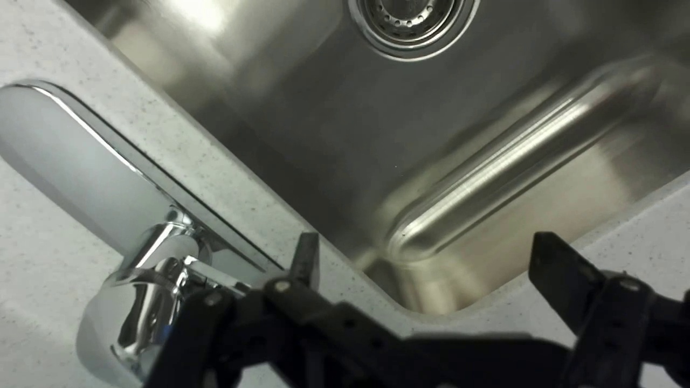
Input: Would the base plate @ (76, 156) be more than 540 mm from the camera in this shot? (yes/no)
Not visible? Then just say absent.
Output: No
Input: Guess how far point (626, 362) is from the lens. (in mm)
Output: 79
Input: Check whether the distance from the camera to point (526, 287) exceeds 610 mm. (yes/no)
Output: No
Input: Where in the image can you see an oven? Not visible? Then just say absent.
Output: absent
